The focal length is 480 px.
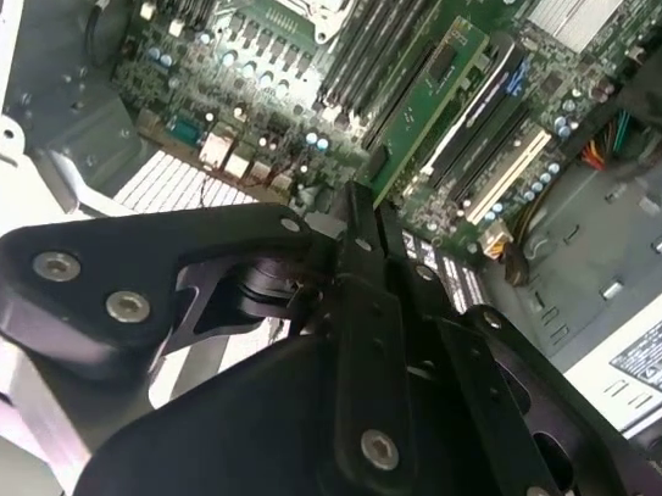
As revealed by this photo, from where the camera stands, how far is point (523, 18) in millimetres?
313

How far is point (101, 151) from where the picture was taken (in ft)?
0.902

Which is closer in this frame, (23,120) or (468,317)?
(468,317)

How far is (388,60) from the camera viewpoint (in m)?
0.331

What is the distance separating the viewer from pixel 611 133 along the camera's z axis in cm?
31.9

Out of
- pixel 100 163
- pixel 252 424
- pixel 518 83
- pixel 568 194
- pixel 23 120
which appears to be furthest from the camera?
pixel 568 194

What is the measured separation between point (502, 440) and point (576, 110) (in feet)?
1.095

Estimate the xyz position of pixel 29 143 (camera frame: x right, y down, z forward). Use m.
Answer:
(-0.144, -0.050, 0.228)

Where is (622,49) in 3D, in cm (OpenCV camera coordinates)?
(19.7, -13.4, 32.0)

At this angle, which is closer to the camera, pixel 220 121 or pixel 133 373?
pixel 133 373

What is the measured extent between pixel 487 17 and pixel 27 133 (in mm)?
280

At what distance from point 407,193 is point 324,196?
0.067 metres

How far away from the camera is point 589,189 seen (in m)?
0.337

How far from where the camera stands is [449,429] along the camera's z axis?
3.21 inches

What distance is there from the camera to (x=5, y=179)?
22.9cm

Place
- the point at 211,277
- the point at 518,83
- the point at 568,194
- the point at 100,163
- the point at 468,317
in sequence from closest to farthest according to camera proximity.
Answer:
the point at 211,277 < the point at 468,317 < the point at 100,163 < the point at 518,83 < the point at 568,194

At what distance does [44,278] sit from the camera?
0.069 metres

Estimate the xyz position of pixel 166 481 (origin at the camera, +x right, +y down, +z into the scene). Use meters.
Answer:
(-0.019, 0.027, 0.055)

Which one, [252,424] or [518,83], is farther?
[518,83]

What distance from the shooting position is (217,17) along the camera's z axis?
0.323 m

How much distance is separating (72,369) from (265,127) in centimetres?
31.5

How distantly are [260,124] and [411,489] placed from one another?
332 millimetres

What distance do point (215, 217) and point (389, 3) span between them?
26.8 centimetres
